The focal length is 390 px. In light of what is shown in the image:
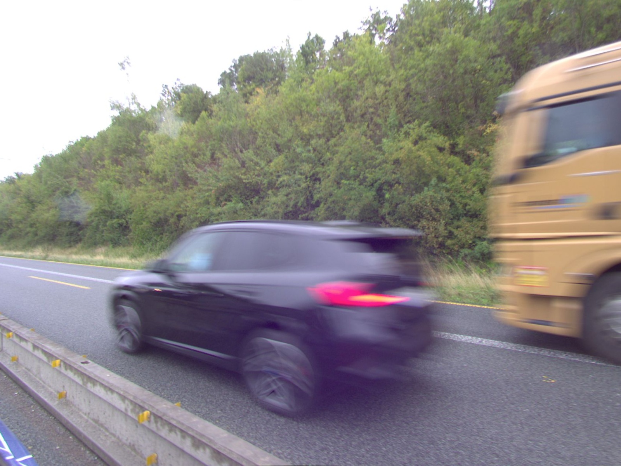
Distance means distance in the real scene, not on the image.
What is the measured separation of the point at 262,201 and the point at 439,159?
10101 mm

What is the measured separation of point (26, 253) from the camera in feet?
113

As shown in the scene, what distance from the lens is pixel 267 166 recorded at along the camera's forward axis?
1784 cm

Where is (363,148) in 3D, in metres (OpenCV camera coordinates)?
(2.01, -3.10, 14.62)

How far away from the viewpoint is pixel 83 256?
27135mm

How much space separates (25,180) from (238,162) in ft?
189

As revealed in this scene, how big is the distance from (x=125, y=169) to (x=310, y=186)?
27592 mm

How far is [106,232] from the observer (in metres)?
28.2

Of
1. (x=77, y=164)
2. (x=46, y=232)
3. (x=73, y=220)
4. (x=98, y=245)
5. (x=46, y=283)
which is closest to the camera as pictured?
(x=46, y=283)

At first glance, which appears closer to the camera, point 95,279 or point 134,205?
point 95,279

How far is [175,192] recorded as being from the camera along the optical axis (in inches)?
992

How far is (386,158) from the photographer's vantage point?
48.6 ft

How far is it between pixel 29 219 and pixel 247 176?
3545 centimetres

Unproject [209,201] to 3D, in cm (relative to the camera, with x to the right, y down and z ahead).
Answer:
(-503, -154, 1921)

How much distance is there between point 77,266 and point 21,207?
39300 mm

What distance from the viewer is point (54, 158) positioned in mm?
47445

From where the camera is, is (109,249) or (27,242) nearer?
(109,249)

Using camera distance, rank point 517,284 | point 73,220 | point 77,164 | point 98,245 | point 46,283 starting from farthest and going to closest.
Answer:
point 77,164 > point 73,220 > point 98,245 > point 46,283 > point 517,284

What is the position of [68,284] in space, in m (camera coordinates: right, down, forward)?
(-7.99, 1.65, 12.55)

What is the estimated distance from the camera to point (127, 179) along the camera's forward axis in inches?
1441

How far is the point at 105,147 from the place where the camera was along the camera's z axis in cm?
3930

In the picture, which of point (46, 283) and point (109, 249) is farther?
point (109, 249)

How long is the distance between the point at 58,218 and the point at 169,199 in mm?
16730
